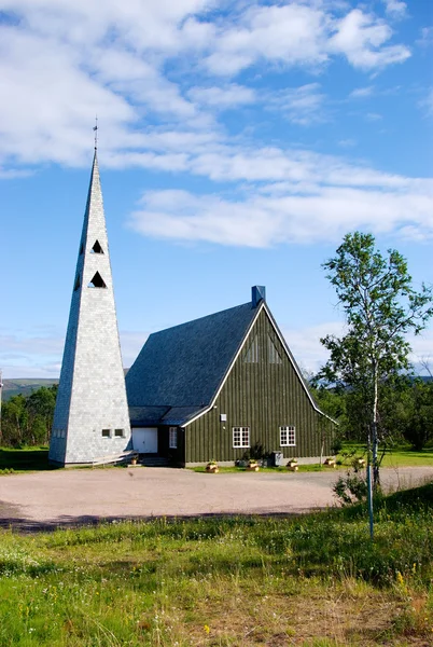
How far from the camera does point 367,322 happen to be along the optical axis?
1858 centimetres

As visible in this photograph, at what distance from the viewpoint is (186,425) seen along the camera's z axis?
33.9 metres

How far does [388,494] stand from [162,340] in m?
34.4

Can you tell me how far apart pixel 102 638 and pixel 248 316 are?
1228 inches

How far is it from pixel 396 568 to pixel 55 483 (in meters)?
19.5

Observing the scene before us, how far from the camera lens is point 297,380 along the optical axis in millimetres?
37625

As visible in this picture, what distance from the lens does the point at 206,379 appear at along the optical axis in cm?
3725

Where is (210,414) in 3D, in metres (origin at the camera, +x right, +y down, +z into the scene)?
(-0.34, 5.17, 34.78)

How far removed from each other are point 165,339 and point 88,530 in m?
35.8

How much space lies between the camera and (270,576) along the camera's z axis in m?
9.02

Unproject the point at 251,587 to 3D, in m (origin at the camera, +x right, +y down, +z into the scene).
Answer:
(0.50, 3.79, 8.82)

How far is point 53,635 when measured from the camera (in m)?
6.62

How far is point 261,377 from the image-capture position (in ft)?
120

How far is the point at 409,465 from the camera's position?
1371 inches

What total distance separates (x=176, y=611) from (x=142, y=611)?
1.37 ft

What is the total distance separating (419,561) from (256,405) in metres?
27.0

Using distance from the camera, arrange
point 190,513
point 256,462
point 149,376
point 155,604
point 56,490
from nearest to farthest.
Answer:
point 155,604
point 190,513
point 56,490
point 256,462
point 149,376

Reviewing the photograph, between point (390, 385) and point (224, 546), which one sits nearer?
point (224, 546)

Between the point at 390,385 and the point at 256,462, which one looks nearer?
the point at 390,385

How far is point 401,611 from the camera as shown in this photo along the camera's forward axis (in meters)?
7.36

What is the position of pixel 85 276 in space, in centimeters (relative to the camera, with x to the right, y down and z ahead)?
(-800, -286, 3744)

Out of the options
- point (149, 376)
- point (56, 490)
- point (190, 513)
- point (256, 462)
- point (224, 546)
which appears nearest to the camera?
point (224, 546)
